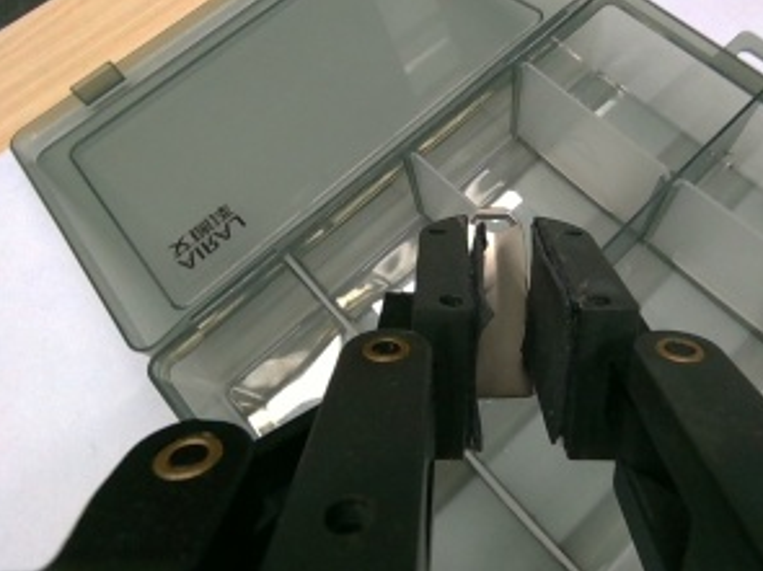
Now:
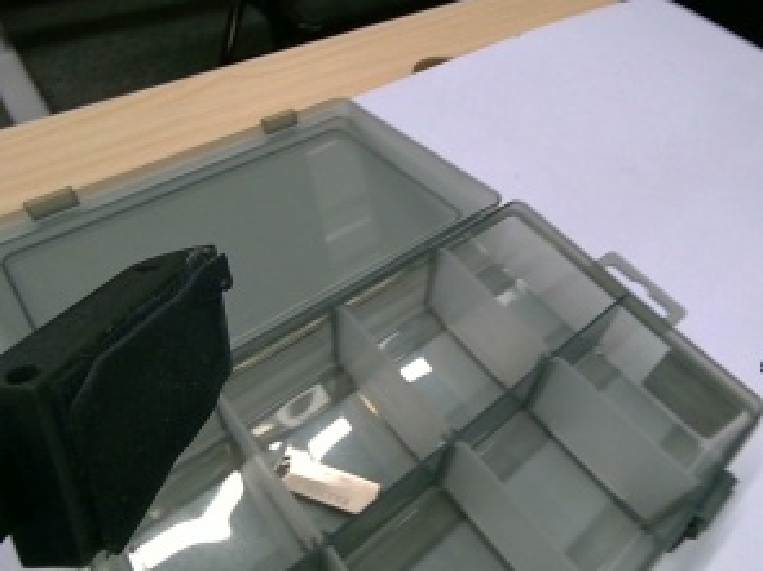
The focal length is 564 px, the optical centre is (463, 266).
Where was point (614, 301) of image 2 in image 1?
[750, 96]
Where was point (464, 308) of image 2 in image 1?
[558, 132]
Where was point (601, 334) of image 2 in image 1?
[733, 141]
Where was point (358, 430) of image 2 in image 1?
hidden
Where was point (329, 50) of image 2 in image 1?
out of view
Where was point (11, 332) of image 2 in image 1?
[96, 224]
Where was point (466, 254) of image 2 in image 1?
[554, 65]
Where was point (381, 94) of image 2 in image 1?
out of view
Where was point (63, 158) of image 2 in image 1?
[103, 30]
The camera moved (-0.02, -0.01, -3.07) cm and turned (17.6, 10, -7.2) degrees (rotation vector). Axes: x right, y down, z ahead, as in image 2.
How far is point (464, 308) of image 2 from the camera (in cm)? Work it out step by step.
Same point in image 1: (558, 132)
Lens distortion: small
With the camera's turn undone = (558, 132) rotated by (-17.6, -10, 7.2) degrees = (462, 315)
Shift in y = 315 - 308 = 7 px, too small to triangulate
Depth by eye ≈ 23.0 cm
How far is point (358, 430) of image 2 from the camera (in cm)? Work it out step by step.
Same point in image 1: hidden, so can't triangulate
Depth by eye ≈ 21.3 cm
